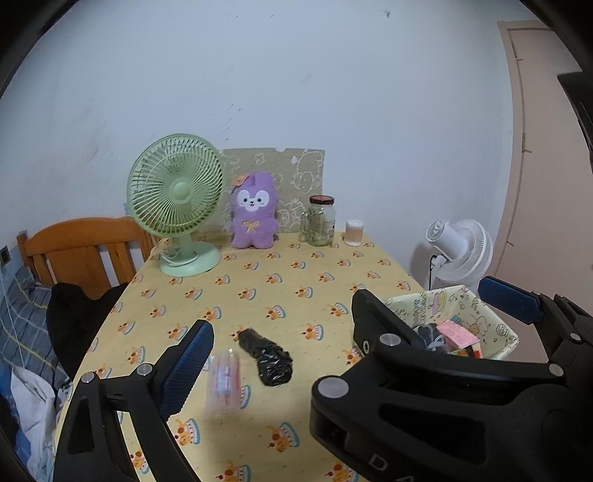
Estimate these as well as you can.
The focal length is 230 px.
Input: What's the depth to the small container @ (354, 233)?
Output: About 67.4 cm.
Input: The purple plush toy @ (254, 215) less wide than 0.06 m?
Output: No.
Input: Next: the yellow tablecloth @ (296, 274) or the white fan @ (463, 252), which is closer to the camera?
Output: The yellow tablecloth.
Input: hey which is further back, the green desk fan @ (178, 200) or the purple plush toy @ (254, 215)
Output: The purple plush toy.
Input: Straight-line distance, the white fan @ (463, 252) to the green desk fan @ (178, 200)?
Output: About 89.5 cm.
